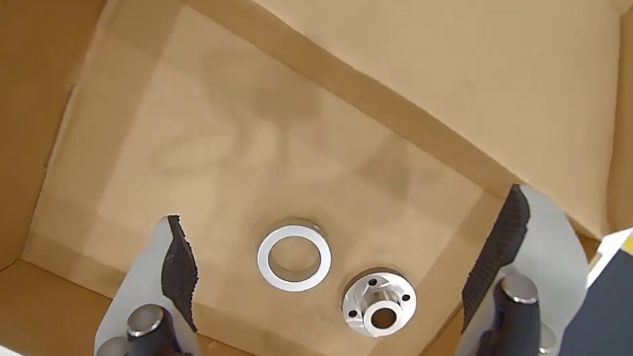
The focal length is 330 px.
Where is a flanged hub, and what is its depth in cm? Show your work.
Pixel: (369, 295)
Opposite edges: (354, 329), (405, 278)
Span in pixels = √((405 - 354)² + (329 - 278)²) = 72 px
Actual span ≈ 5.5 cm
Depth = focal length · actual span / span in pixels = 330 · 5.5 / 72 = 25.2 cm
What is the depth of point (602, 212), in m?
0.185
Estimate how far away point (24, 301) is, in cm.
19.4
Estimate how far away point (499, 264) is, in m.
0.090
